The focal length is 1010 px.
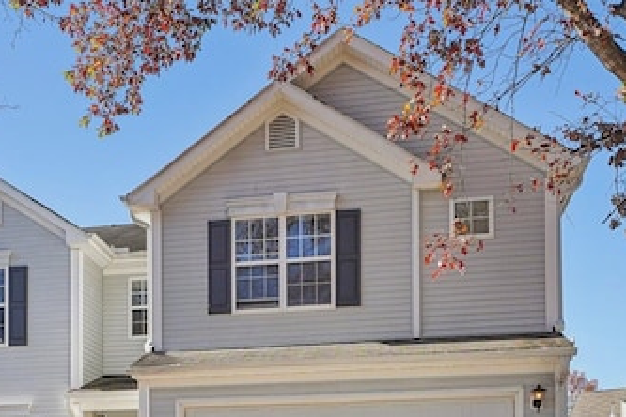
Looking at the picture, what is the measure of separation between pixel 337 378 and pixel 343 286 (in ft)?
4.71

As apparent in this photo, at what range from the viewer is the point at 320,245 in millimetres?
15511

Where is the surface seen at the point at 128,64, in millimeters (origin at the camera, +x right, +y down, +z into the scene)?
(-2186, -1706, 11882)

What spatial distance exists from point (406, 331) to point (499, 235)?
6.40 feet

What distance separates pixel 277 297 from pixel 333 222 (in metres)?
1.44

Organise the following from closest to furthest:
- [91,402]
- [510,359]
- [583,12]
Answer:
[583,12] < [510,359] < [91,402]

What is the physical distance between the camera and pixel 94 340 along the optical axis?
1883 cm

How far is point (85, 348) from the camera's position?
18272 millimetres

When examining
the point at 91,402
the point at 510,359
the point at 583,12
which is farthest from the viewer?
the point at 91,402

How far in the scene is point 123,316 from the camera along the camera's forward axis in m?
19.4

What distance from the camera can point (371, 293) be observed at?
15183 mm

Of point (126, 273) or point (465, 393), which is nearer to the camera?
point (465, 393)

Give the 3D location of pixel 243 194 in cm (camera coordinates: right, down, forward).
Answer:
(-110, -22, 1583)

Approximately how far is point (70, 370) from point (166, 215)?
13.2ft

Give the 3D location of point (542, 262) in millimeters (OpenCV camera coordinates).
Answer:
(3304, 779, 14815)

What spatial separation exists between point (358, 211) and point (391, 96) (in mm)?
2002

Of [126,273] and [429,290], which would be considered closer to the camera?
[429,290]

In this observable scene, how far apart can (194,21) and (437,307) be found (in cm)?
577

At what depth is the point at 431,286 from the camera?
15.0 m

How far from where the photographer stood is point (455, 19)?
10397mm

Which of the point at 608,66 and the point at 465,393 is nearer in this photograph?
the point at 608,66

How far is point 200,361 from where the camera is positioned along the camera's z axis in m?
14.9

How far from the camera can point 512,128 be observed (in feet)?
50.0
